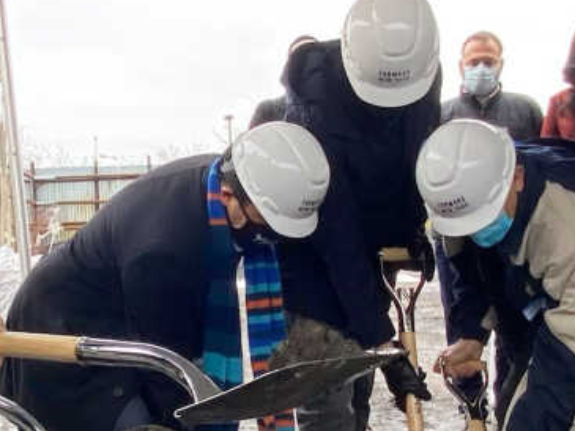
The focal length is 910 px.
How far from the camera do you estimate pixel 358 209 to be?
9.24ft

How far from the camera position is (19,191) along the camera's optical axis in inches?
165

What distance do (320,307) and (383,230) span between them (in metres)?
0.34

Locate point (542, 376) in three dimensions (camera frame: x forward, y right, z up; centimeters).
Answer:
(243, 67, -43)

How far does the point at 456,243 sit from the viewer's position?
2802 mm

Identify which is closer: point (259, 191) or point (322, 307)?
point (259, 191)

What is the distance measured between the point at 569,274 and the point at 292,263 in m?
0.80

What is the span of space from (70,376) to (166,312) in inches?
16.0

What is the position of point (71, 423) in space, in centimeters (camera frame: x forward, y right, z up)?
(245, -60, -58)

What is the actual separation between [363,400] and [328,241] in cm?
83

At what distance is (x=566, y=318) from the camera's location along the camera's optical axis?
94.3 inches

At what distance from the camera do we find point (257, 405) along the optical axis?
1.88 metres

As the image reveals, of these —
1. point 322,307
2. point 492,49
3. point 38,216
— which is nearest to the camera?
point 322,307

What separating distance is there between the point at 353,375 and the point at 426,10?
49.7 inches

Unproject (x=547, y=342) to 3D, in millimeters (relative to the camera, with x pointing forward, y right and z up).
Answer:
(2429, 681, -338)

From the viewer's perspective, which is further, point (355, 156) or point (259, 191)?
point (355, 156)

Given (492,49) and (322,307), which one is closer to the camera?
(322,307)

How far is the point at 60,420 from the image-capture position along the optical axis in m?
2.46

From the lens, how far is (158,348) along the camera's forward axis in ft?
6.18

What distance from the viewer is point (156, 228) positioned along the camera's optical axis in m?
2.28

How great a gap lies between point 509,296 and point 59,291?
4.43ft

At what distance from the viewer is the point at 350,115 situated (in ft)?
9.32

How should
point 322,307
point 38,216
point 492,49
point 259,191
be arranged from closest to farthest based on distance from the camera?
point 259,191
point 322,307
point 492,49
point 38,216
